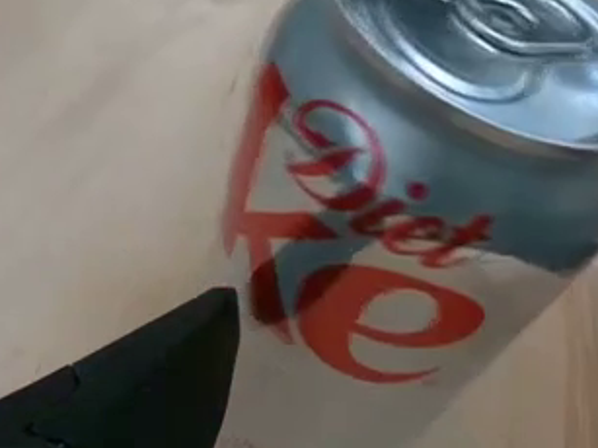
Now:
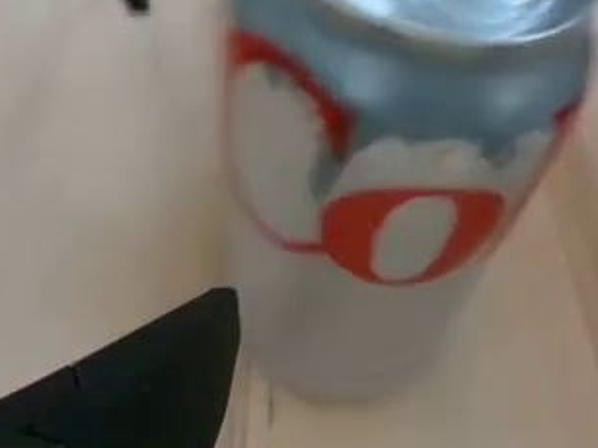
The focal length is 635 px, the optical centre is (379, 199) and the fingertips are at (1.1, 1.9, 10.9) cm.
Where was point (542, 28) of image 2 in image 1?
[587, 141]
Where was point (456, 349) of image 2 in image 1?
out of view
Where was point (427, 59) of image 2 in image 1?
[464, 135]
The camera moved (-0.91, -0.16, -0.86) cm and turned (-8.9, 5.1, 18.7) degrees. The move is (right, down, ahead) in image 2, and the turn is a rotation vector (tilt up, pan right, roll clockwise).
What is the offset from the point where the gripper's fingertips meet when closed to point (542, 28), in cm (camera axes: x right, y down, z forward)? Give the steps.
Match in image 1: (587, 141)
Lens distortion: small
With the camera's turn undone = (587, 141) rotated by (8.9, -5.1, -18.7) degrees = (487, -13)
Disparity in x = 487 - 542 = -55 px
Pixels from centre = 487 - 379 = 108 px
Depth = (focal length * move right - pixels from centre * move ahead) / disparity = (635 * (-0.91) - 108 * (-0.86)) / (-55) = (-577.85 - (-92.88)) / (-55) = -484.97 / (-55) = 8.8 cm
Right of the camera = (x - centre x) * depth / focal length = (542 - 379) * 8.8 / 635 = 2.3 cm
Down from the camera = (y - centre y) * depth / focal length = (28 - 199) * 8.8 / 635 = -2.4 cm
From the fingertips = (right, down, depth) - fingertips = (2.3, -2.4, 8.8) - (1.1, 1.9, 10.9) = (1.2, -4.3, -2.1) cm
Would closing now pinch that exact spot? no
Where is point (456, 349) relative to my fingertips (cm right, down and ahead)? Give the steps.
Match in image 1: out of view, so can't triangulate
Estimated depth: about 19.1 cm
Right of the camera = (x - centre x) * depth / focal length = (456 - 379) * 19.1 / 635 = 2.3 cm
Down from the camera = (y - centre y) * depth / focal length = (349 - 199) * 19.1 / 635 = 4.5 cm
From the fingertips = (right, down, depth) - fingertips = (2.3, 4.5, 19.1) - (1.1, 1.9, 10.9) = (1.2, 2.6, 8.2) cm
Would closing now pinch that exact spot? no
